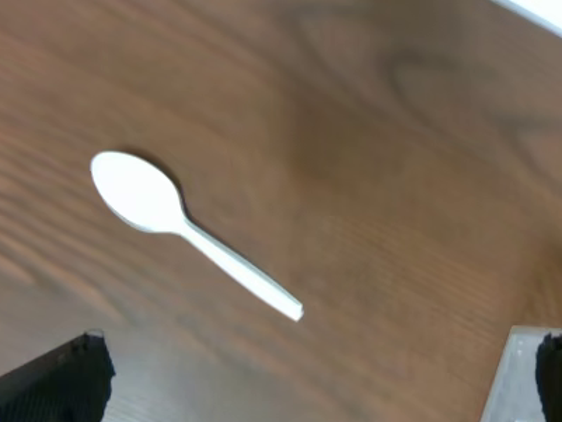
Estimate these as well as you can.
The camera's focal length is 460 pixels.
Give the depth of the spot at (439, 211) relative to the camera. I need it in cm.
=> 34.0 cm
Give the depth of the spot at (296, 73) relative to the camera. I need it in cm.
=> 34.4 cm
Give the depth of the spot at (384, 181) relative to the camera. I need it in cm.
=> 33.9 cm
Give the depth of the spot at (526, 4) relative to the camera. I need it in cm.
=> 33.5 cm
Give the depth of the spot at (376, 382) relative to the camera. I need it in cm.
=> 32.1 cm
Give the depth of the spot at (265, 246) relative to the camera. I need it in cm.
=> 32.6 cm
